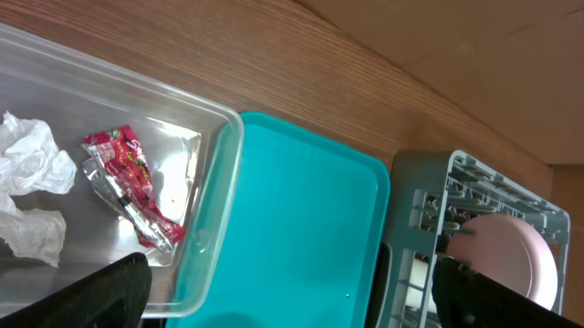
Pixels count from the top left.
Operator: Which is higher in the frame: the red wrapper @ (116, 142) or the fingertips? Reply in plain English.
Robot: In the frame, the red wrapper @ (116, 142) appears higher than the fingertips.
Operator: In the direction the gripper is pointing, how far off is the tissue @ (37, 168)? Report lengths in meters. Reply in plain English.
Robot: The gripper's remaining advance to be level with the tissue @ (37, 168) is 0.163m.
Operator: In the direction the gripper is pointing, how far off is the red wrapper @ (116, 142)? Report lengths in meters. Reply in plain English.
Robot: The gripper's remaining advance to be level with the red wrapper @ (116, 142) is 0.197m.
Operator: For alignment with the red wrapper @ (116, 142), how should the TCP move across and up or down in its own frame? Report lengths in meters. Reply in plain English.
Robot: Aligning the claw with the red wrapper @ (116, 142) in gripper coordinates takes 0.173m to the left and 0.035m down.
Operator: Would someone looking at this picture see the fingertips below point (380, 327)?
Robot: No.
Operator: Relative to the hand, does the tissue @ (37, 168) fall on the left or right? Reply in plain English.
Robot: With the gripper as reference, the tissue @ (37, 168) sits to the left.
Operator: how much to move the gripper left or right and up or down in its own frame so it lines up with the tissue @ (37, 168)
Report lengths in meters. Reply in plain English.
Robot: Aligning the claw with the tissue @ (37, 168) in gripper coordinates takes 0.228m to the left and 0.046m down.
